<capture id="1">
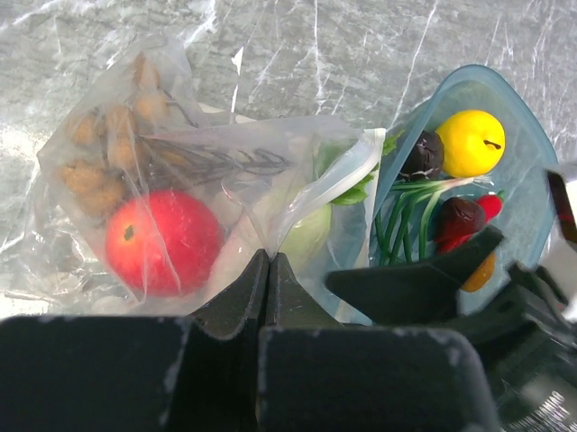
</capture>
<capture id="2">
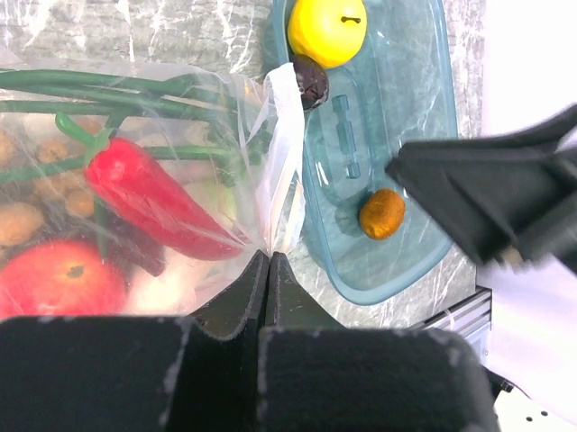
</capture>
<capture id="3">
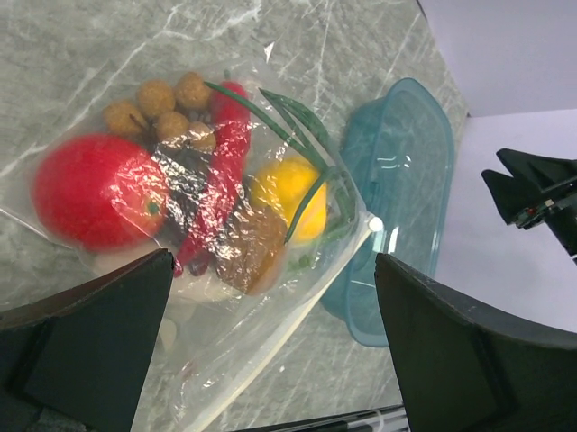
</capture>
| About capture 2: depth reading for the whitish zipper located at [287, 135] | 15 centimeters |
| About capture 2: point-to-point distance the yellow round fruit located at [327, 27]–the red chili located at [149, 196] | 23 centimeters |
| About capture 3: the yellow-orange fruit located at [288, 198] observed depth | 28 centimeters |
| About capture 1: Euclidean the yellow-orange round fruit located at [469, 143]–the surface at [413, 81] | 11 centimeters |
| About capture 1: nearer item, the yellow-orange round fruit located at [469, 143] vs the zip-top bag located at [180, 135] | The zip-top bag |
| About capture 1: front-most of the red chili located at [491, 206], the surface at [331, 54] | The surface at [331, 54] |
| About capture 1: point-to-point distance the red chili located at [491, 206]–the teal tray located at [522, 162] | 15 centimeters |
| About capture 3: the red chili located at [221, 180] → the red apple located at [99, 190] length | 8 centimeters |
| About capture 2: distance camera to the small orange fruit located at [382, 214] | 44 centimeters |
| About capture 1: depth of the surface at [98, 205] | 28 centimeters |
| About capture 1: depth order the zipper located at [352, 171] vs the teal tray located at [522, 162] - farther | The teal tray |
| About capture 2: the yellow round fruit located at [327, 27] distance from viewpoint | 34 centimeters |
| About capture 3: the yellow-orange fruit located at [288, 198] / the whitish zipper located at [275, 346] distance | 12 centimeters |
